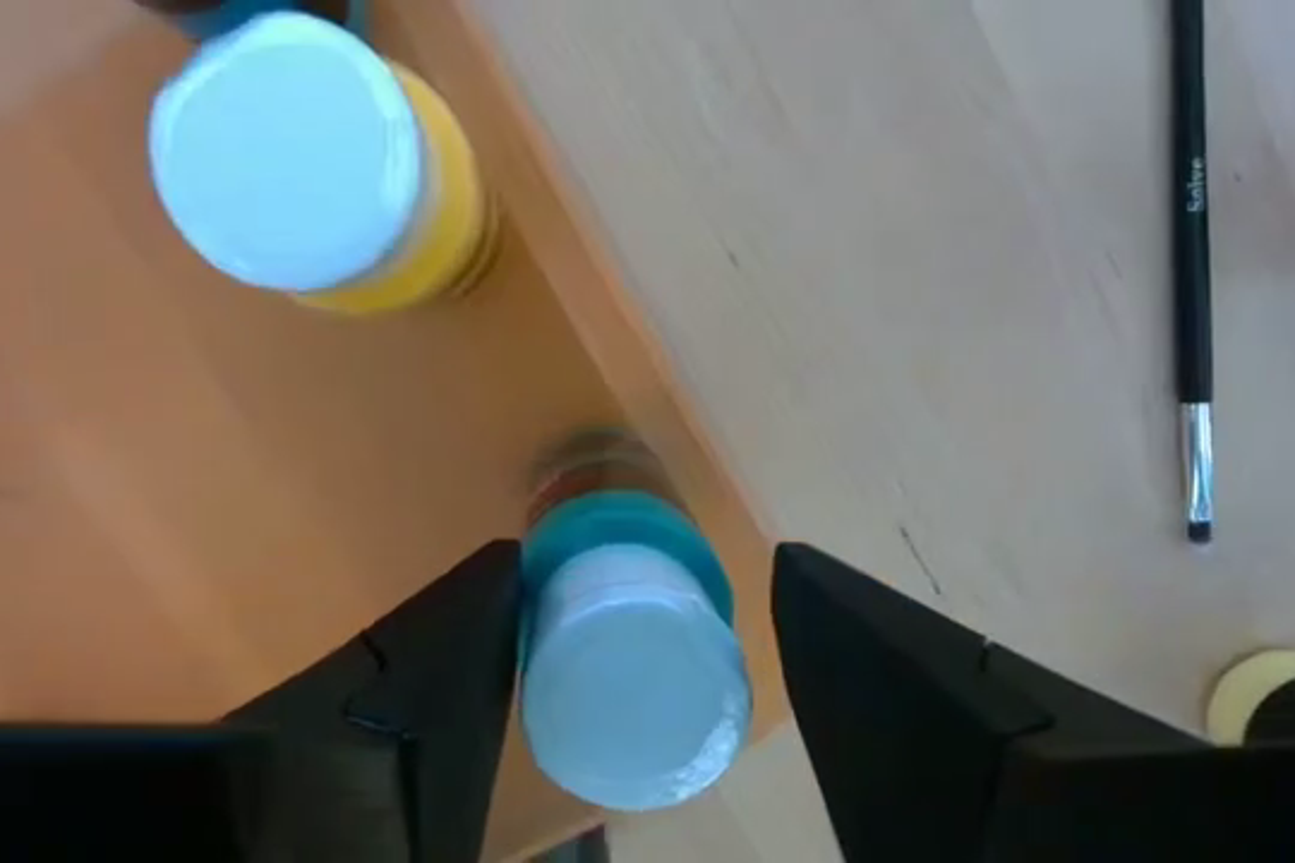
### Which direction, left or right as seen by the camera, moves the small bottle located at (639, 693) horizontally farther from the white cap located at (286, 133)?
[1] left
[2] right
2

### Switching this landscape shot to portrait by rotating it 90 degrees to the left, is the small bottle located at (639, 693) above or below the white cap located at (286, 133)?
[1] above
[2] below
1

